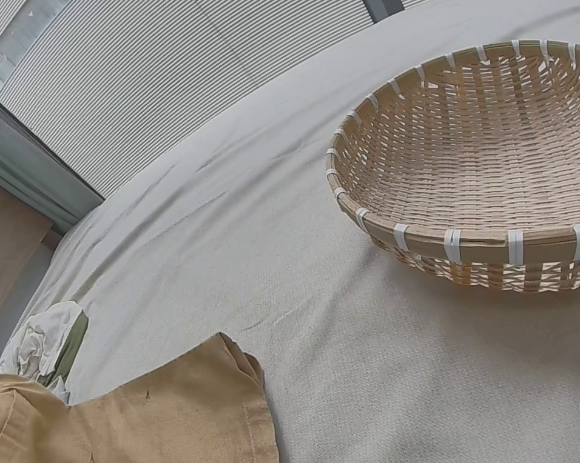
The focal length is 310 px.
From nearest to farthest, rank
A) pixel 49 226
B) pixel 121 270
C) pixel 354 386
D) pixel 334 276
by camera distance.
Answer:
pixel 354 386
pixel 334 276
pixel 121 270
pixel 49 226

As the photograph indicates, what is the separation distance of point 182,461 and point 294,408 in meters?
0.10

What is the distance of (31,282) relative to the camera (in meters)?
1.02

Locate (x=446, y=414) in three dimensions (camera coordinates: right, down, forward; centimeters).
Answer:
(9.5, 9.9, 15.4)

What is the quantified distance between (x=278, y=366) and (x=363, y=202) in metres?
0.16

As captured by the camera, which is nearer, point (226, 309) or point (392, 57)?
point (226, 309)

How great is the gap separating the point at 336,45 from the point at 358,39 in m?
0.09

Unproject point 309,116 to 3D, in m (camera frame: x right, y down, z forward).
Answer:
(0.038, -0.211, 0.589)

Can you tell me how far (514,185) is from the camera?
0.844 feet

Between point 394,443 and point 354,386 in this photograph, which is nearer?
point 394,443

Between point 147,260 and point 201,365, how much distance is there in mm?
332

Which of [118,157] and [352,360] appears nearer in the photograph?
[352,360]

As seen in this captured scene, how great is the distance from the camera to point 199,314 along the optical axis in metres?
0.34

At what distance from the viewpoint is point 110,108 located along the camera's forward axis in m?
1.14

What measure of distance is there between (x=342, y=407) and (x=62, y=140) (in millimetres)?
1489

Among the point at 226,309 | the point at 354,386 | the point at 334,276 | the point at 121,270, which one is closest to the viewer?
the point at 354,386

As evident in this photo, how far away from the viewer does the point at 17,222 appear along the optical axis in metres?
1.07

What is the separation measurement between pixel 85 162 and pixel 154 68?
1.636 feet

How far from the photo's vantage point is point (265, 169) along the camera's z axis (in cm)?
51.7

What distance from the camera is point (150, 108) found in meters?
1.17

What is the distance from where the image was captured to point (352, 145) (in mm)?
306

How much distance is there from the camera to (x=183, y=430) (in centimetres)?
20.7

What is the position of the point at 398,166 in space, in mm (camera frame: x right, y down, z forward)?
(109, -68, 324)
